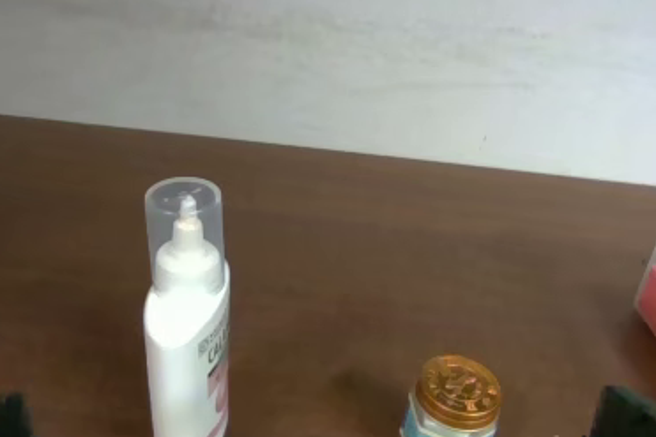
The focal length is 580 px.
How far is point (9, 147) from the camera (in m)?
0.57
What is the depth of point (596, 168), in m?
0.63
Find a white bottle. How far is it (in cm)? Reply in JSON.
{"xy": [188, 296], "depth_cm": 22.6}
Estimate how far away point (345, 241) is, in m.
0.47
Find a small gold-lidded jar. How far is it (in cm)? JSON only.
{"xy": [448, 429], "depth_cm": 26.3}
